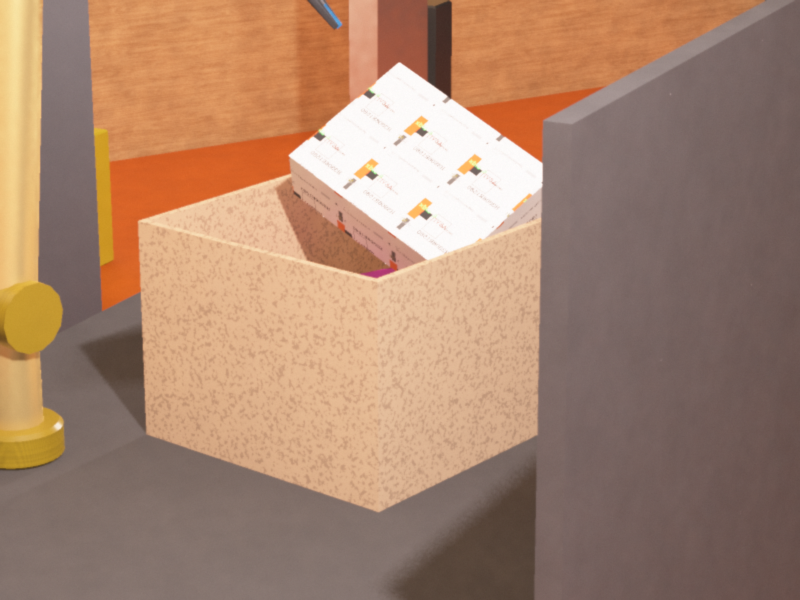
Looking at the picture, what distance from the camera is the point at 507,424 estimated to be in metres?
2.24

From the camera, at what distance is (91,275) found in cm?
293.6

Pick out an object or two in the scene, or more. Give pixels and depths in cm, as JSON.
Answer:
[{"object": "box", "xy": [415, 173], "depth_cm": 225.7}]

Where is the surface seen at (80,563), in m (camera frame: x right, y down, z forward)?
(-0.277, 0.228, 2.007)

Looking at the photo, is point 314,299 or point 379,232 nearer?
point 314,299

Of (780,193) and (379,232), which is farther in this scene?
(379,232)

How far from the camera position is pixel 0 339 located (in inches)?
85.23

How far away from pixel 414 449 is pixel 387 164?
301mm

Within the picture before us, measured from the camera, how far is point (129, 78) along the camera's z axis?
572.3cm

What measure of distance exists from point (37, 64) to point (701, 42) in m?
0.71

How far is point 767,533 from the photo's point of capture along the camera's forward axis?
6.479 ft

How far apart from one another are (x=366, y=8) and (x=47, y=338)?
2.17 meters

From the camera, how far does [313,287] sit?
209.3cm

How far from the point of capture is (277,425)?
2.17m

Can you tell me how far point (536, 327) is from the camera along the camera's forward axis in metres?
2.25

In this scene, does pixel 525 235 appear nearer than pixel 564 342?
No

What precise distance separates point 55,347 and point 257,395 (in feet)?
1.43

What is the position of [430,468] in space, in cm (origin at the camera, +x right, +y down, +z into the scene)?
(2.8, 15.7, 215.9)
